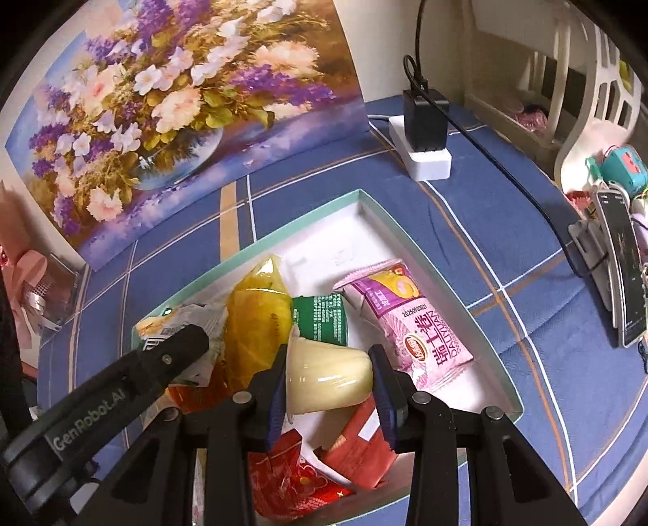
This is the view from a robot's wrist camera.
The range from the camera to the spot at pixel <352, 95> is 27 centimeters.
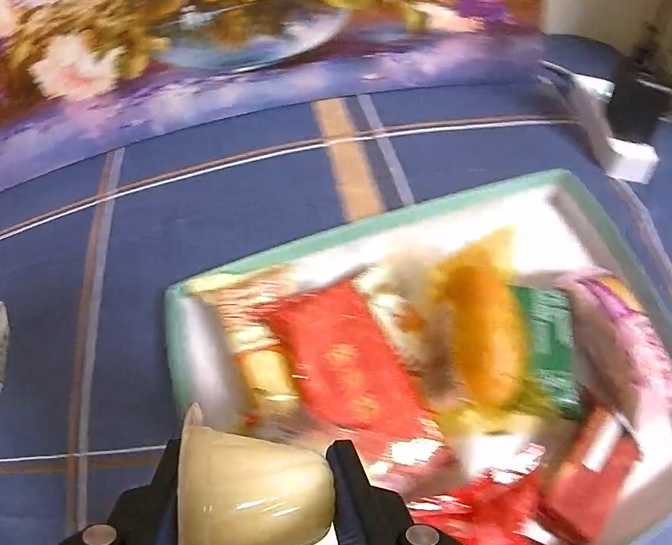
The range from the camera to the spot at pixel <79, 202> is 36 centimeters.
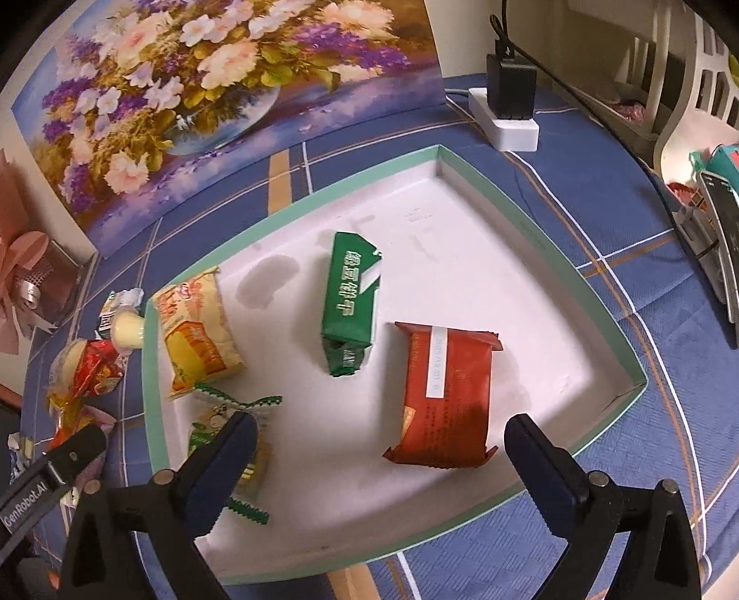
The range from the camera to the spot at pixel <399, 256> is 21 centimeters.
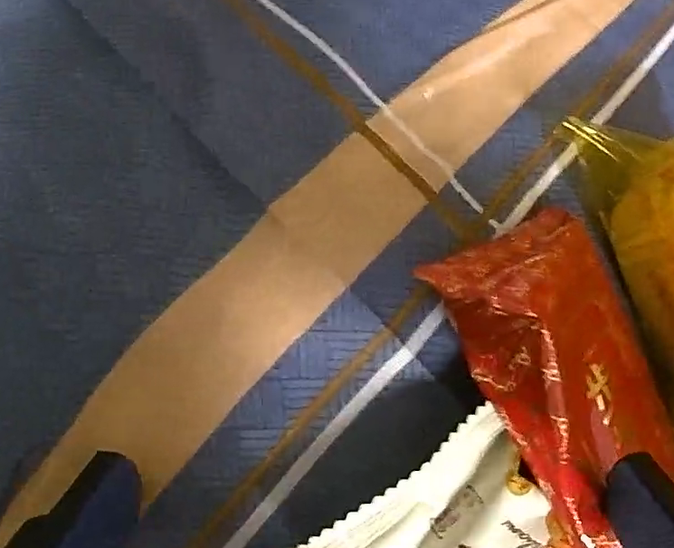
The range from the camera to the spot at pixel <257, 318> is 12 centimeters.
